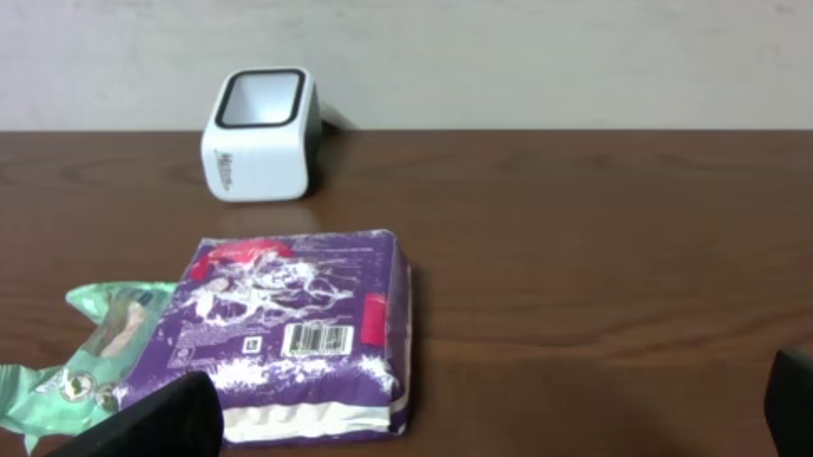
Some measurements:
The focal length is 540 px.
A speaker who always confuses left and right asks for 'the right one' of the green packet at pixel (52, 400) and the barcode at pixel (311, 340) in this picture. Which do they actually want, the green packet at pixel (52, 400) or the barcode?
The green packet.
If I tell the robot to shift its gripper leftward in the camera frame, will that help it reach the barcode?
Yes.
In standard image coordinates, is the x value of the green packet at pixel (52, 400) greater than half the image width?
No.
